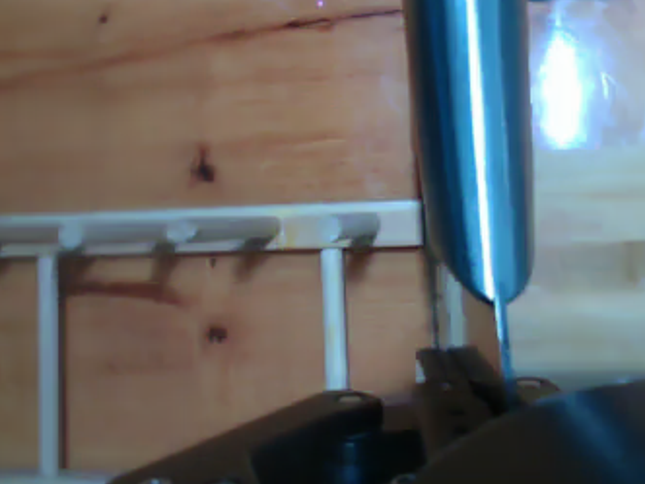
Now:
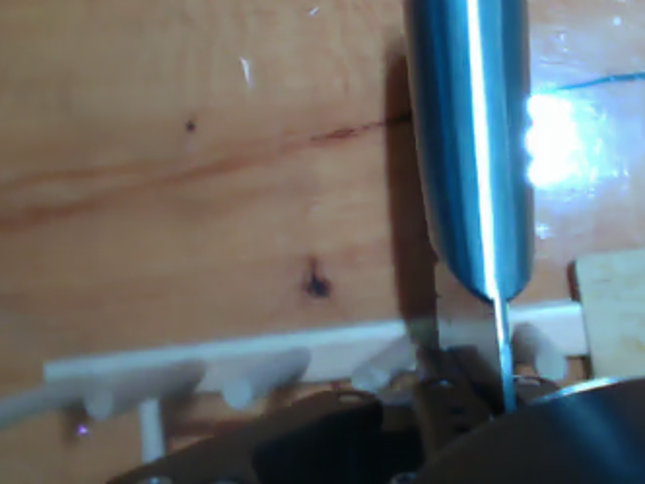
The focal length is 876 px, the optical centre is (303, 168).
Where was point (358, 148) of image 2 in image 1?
[251, 49]
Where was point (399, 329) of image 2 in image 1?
[271, 213]
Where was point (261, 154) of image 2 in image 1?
[164, 48]
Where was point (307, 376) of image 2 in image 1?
[182, 247]
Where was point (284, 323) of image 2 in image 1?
[173, 202]
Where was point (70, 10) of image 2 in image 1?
out of view
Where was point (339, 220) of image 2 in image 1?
[228, 113]
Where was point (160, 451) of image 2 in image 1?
[55, 304]
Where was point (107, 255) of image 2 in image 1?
[25, 131]
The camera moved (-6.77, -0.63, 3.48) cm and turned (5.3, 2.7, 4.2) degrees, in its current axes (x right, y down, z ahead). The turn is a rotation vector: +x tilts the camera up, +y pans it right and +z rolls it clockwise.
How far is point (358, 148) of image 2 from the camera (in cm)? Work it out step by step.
In image 1: (251, 49)
Lens distortion: small
With the camera's turn undone = (251, 49) rotated by (-5.3, -2.7, -4.2) degrees = (204, 136)
Disparity in x = 204 - 358 = -154 px
Pixels from centre = 204 - 303 = -99 px
Depth = (focal length * move right - pixels from centre * move ahead) / disparity = (876 * (-6.77) - (-99) * 3.48) / (-154) = (-5930.52 - (-344.52)) / (-154) = -5586 / (-154) = 36.3 cm
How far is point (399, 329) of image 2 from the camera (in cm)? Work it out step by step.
In image 1: (271, 213)
Lens distortion: small
With the camera's turn undone = (271, 213) rotated by (-5.3, -2.7, -4.2) degrees = (236, 299)
Disparity in x = 236 - 399 = -163 px
Pixels from centre = 236 - 303 = -67 px
Depth = (focal length * move right - pixels from centre * move ahead) / disparity = (876 * (-6.77) - (-67) * 3.48) / (-163) = (-5930.52 - (-233.16)) / (-163) = -5697.36 / (-163) = 35.0 cm
